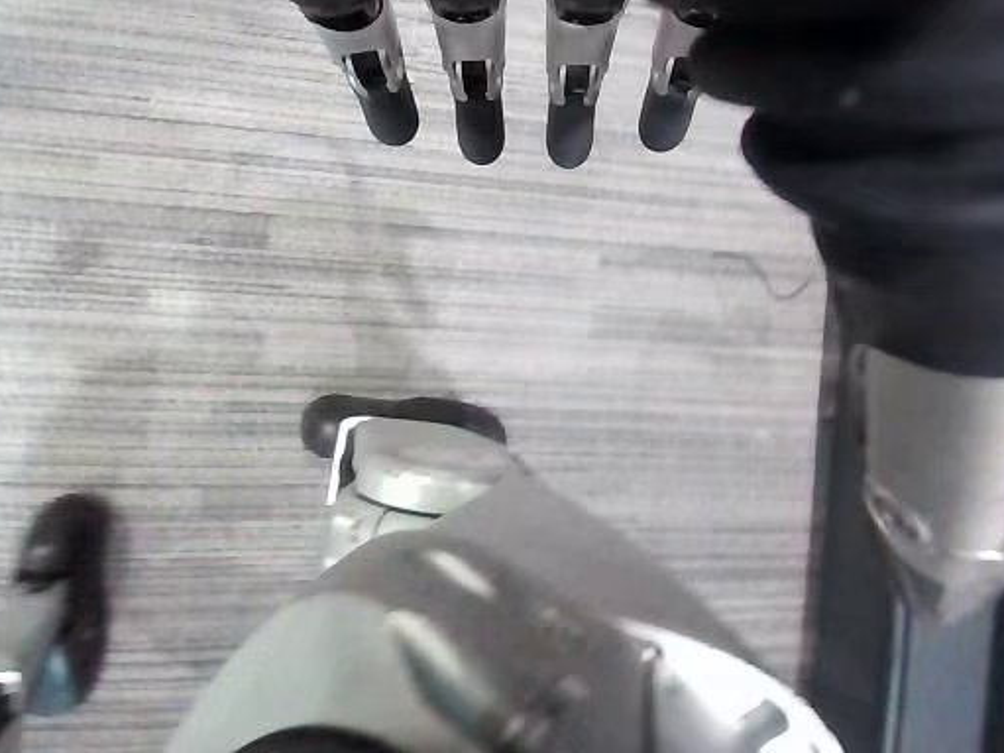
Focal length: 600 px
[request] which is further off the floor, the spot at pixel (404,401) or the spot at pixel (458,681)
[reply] spot at pixel (458,681)
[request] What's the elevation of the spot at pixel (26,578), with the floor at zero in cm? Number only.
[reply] 2.1
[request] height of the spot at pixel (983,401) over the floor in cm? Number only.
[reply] 53.1
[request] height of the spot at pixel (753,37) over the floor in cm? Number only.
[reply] 53.6
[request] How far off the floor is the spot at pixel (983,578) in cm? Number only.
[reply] 51.7
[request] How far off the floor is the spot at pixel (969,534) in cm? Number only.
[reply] 51.9
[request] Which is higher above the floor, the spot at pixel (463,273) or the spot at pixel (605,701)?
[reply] spot at pixel (605,701)
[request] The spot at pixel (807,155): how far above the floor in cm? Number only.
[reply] 53.3
